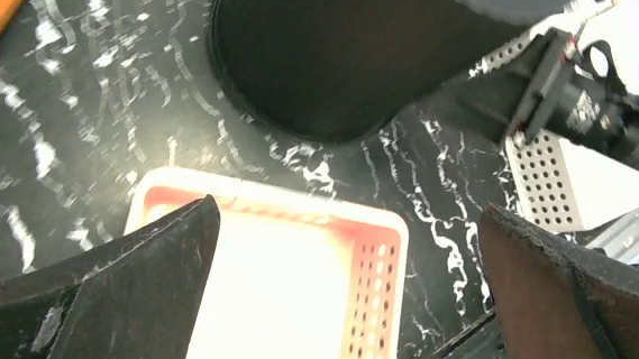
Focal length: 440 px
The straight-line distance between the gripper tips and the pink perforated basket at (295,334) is twenty-nine centimetres.
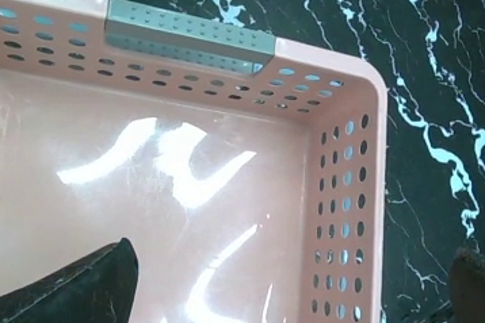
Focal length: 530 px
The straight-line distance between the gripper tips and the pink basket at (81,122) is twenty centimetres.
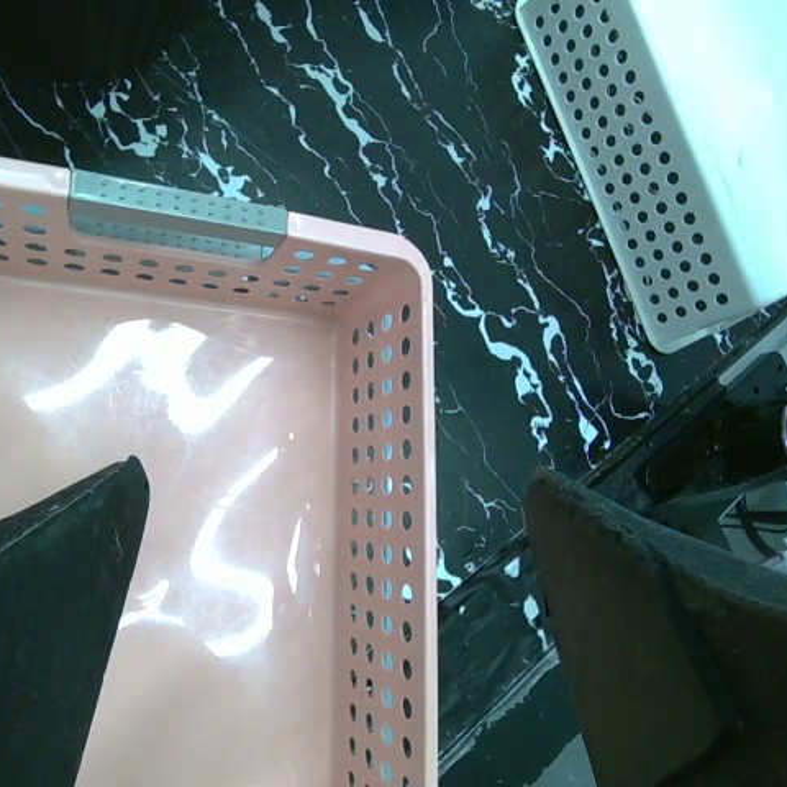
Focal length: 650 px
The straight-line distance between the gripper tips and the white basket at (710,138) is forty-one centimetres.
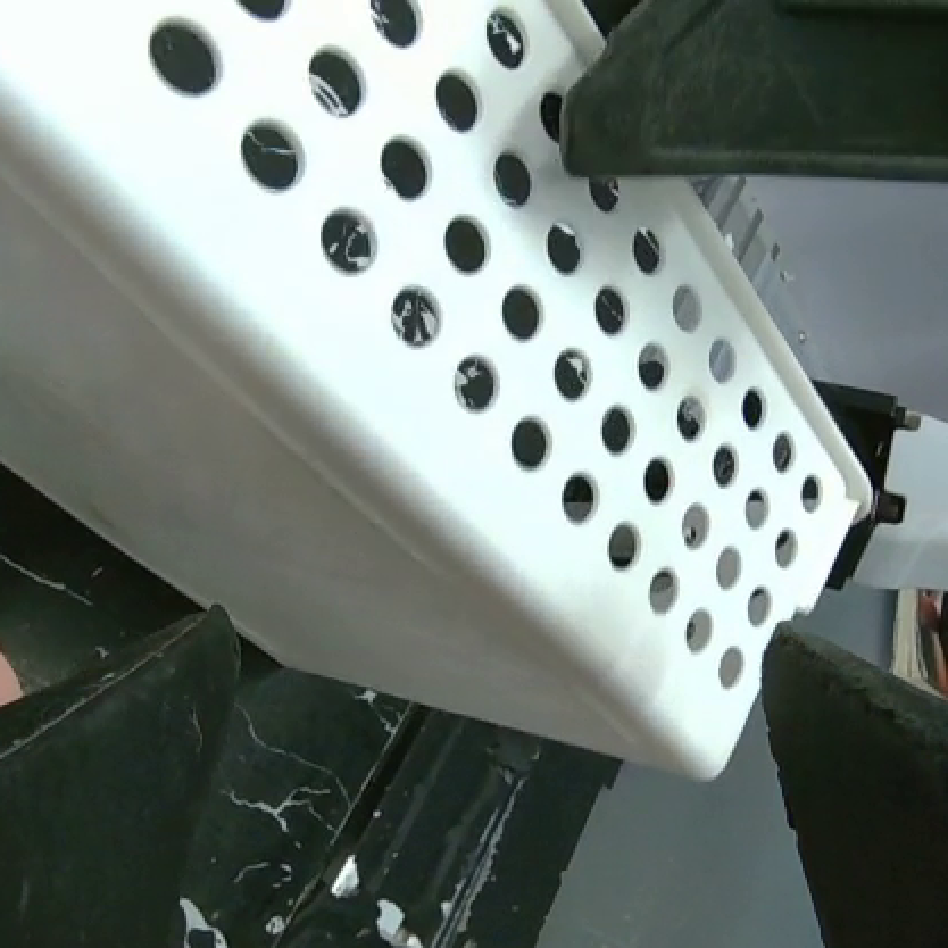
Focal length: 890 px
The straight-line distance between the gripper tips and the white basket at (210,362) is six centimetres.
